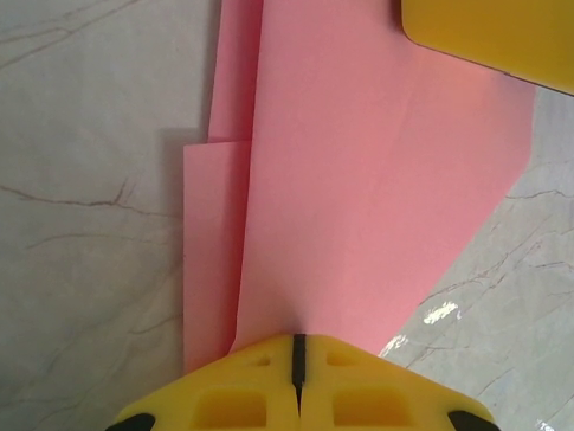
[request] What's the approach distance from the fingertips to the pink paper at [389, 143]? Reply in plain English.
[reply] The along-axis distance from the fingertips to the pink paper at [389, 143] works out to 2.6 cm.
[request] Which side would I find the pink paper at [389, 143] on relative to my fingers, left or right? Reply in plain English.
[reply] To grasp the pink paper at [389, 143], the jaws have to slide right.
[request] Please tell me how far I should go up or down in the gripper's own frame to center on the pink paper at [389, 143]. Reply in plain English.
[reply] The up/down offset of the pink paper at [389, 143] from the tool axis, in the end effector's frame, is 3.6 cm up.
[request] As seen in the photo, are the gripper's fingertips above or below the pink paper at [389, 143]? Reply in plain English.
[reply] In the photo, the gripper's fingertips are below the pink paper at [389, 143].
